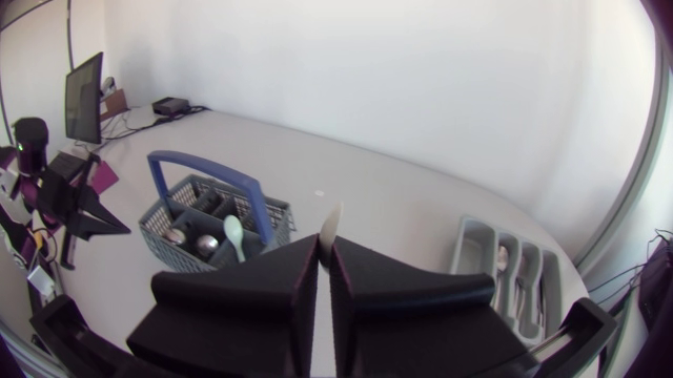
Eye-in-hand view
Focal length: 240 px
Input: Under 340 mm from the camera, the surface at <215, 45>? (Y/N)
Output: N
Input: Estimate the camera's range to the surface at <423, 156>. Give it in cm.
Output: Depth: 69.1 cm.
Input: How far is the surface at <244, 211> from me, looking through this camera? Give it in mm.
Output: Around 391 mm.
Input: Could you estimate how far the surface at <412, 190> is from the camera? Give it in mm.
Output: Estimated at 593 mm.
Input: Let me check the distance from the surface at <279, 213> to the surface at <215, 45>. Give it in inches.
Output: 34.3 in or so.
